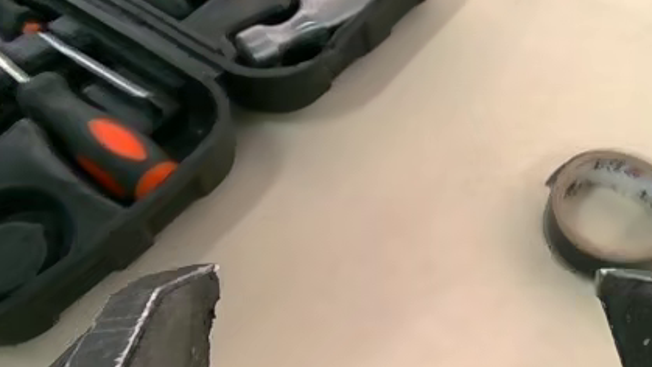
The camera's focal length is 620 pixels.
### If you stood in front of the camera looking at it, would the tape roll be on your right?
No.

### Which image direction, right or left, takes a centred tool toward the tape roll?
Right.

